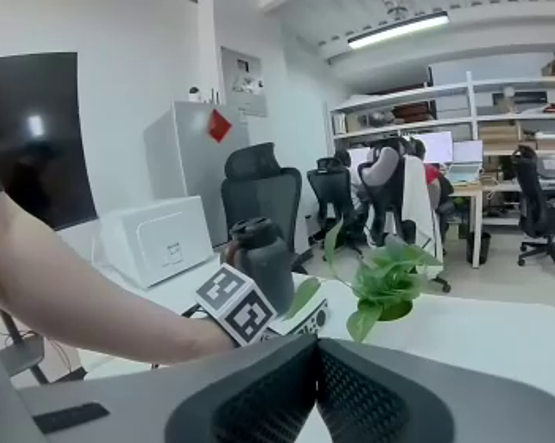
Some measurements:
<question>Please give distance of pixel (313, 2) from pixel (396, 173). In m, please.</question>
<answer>Just about 2.26 m.</answer>
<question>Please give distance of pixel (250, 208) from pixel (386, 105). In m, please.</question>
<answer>Just about 2.96 m.</answer>
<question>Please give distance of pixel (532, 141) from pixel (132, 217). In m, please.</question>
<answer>Just about 3.50 m.</answer>
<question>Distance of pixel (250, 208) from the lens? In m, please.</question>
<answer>Estimated at 1.33 m.</answer>
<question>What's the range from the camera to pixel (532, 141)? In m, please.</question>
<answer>Estimated at 1.66 m.</answer>
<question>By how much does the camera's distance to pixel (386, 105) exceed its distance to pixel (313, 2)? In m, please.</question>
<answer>Estimated 1.02 m.</answer>
